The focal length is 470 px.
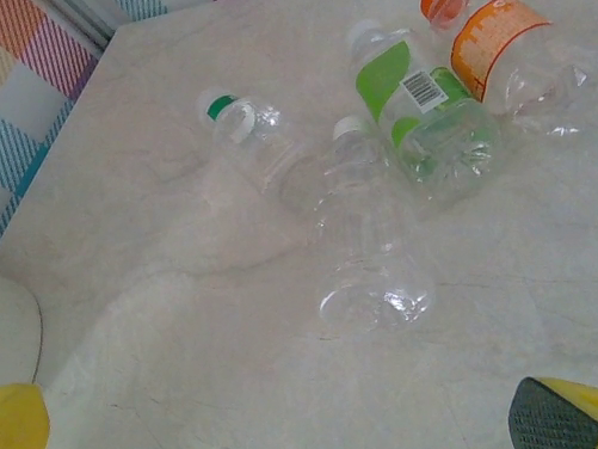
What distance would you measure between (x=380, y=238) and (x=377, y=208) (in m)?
0.02

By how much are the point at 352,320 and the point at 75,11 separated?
0.67 meters

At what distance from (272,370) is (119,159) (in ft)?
1.11

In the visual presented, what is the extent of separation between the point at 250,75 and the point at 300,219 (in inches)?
7.77

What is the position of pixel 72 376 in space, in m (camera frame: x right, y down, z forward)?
(-0.209, 0.140, 0.417)

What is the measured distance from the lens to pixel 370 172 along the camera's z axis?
0.35 metres

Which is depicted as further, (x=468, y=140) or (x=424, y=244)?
(x=424, y=244)

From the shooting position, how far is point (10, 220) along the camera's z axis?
67.0cm

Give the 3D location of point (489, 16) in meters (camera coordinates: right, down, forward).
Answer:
(0.117, -0.128, 0.294)

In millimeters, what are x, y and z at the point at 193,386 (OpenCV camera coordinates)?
(-79, 122, 348)

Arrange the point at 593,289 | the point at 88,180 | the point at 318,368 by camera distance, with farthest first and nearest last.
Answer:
1. the point at 88,180
2. the point at 318,368
3. the point at 593,289

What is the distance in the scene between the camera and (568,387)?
8.6cm

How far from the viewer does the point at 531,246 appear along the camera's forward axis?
280 mm

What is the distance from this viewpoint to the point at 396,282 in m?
0.30

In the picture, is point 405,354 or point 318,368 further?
point 318,368

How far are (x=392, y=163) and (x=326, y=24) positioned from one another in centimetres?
19.8

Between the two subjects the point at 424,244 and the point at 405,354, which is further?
the point at 424,244

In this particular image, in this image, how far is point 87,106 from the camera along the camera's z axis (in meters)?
0.64

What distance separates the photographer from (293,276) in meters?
0.35

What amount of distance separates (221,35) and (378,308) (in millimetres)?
399

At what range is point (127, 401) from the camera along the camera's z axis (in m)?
0.37

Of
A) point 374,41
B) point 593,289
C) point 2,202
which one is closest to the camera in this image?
point 593,289

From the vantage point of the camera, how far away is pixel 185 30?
1.970 feet
